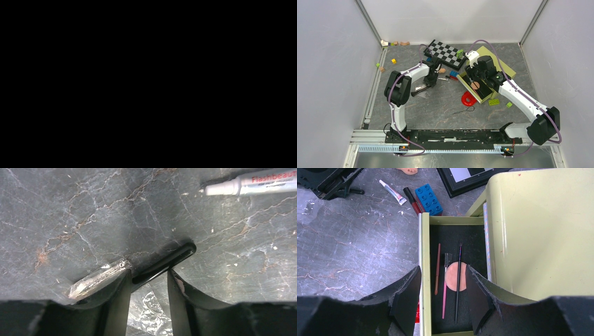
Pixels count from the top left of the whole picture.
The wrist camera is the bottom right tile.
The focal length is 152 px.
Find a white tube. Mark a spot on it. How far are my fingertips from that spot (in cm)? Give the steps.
Where the fingertips would meet: pixel (443, 269), depth ≈ 15.0 cm
White tube: pixel (392, 192), depth ≈ 32.7 cm
Forward = object depth - fingertip depth = 32.7 - 15.0 = 17.7 cm
Right of the fingertips ≈ -11.2 cm
Down from the fingertips ≈ -14.7 cm
Straight-line distance = √(forward² + right² + down²) = √(17.7² + (-11.2)² + (-14.7)²) = 25.6 cm
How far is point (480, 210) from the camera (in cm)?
25.9
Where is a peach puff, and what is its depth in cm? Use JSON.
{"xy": [451, 278], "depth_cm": 30.4}
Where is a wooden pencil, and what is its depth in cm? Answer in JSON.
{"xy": [438, 267], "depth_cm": 31.5}
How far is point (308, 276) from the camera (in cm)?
31.1
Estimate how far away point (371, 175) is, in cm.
33.6
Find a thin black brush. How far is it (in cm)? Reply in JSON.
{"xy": [458, 287], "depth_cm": 30.3}
